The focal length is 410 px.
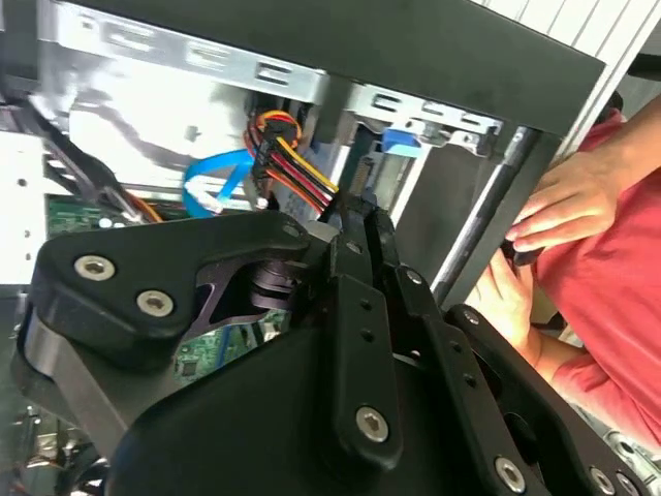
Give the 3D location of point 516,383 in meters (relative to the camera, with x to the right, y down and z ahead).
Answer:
(0.046, 0.034, 0.099)

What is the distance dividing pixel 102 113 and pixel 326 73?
0.671 feet

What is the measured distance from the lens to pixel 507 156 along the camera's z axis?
20.5 cm

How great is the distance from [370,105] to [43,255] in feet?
0.410

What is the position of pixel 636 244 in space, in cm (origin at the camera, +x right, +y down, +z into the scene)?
(45.1, -0.3, 59.3)

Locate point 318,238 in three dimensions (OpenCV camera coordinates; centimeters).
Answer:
(-0.3, -0.2, 12.3)

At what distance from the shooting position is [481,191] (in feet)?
0.709

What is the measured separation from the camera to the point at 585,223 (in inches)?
17.45

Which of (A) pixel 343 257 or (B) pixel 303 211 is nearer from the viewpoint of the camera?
(A) pixel 343 257

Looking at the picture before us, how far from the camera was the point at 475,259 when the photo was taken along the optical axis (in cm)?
23.3

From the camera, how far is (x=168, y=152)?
310 mm

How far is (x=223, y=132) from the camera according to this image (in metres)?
0.317

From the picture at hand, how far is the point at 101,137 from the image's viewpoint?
11.27 inches

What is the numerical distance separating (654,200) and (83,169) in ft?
2.301

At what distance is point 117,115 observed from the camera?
0.922ft

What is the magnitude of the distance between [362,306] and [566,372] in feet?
2.609

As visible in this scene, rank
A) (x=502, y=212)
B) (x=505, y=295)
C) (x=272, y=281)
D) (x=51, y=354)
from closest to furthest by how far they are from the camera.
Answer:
(x=51, y=354), (x=272, y=281), (x=502, y=212), (x=505, y=295)

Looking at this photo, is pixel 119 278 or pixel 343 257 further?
pixel 343 257

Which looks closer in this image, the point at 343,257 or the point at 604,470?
the point at 604,470

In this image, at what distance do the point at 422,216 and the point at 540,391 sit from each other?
0.640 ft

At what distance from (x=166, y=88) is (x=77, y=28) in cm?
18.3

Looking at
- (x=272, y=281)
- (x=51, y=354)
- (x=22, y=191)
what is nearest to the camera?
(x=51, y=354)

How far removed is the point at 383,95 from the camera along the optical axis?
0.519 feet
